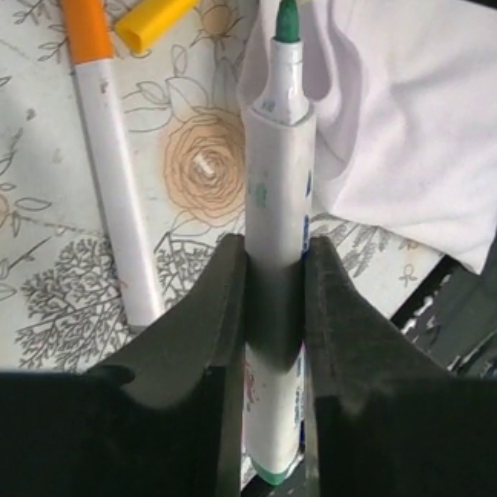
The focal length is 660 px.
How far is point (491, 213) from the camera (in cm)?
30.7
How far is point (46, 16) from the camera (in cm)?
20.4
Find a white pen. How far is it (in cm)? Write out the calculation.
Position in the image: (278, 118)
Edges: (246, 241), (308, 241)
Size in pixels = 308 − 246 = 62 px
Actual size ≈ 1.1 cm
Depth = focal length × actual size ÷ size in pixels = 660 × 1.1 ÷ 62 = 11.7 cm
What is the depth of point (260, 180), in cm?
11.6
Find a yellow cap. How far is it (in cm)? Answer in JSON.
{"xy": [143, 26], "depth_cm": 21.3}
